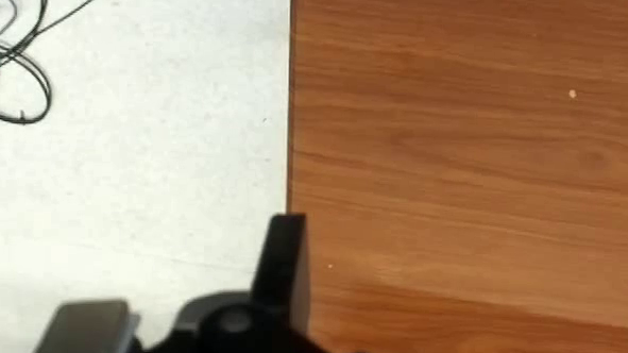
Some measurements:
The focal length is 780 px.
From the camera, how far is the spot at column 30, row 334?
The camera is 200.1 centimeters from the spot at column 30, row 334.

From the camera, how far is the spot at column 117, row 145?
The camera is 162.5 centimeters from the spot at column 117, row 145.

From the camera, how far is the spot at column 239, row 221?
The camera is 165.1 centimeters from the spot at column 239, row 221.

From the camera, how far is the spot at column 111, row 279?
The camera is 182.9 centimeters from the spot at column 111, row 279.

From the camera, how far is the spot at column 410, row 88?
The camera is 53.4 centimeters from the spot at column 410, row 88.

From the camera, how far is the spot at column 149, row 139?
The camera is 159.9 centimeters from the spot at column 149, row 139.

